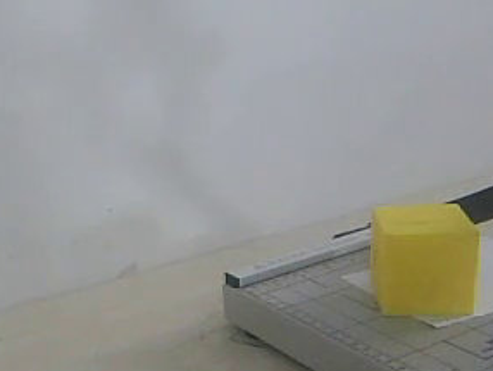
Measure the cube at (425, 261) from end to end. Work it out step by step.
Real size ≈ 7.8 cm
Opposite edges: (425, 206), (425, 314)
Size in pixels = 314 - 206 = 108 px
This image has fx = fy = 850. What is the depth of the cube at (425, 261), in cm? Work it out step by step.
Depth = focal length * real size / size in pixels = 850 * 7.8 / 108 = 61.4 cm
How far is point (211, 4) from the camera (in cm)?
72.9
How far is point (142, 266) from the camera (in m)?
0.788
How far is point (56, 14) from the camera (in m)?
0.666
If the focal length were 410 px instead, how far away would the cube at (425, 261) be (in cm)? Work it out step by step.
Depth = focal length * real size / size in pixels = 410 * 7.8 / 108 = 29.6 cm
